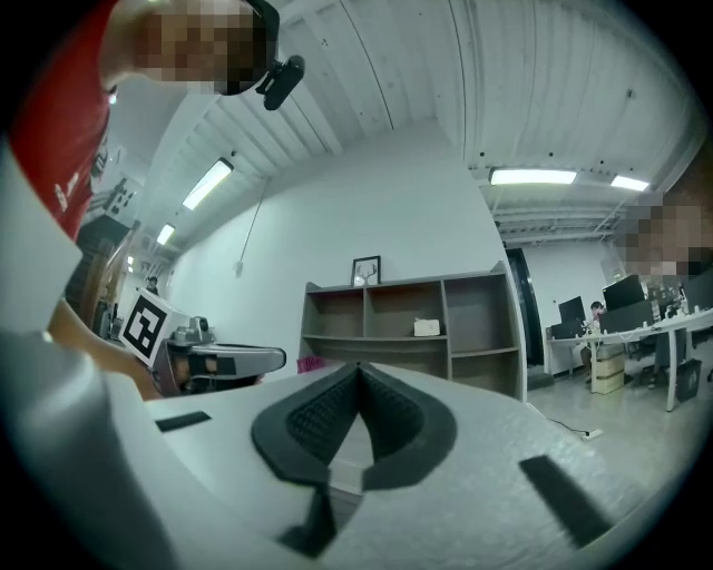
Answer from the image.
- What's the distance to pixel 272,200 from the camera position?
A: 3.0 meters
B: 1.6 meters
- B
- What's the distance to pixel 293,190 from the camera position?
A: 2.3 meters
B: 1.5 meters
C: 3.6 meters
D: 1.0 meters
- B
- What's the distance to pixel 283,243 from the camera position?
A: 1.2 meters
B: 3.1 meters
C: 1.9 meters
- A
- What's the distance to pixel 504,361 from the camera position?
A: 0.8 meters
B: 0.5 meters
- B
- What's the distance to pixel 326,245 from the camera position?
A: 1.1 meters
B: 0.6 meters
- A
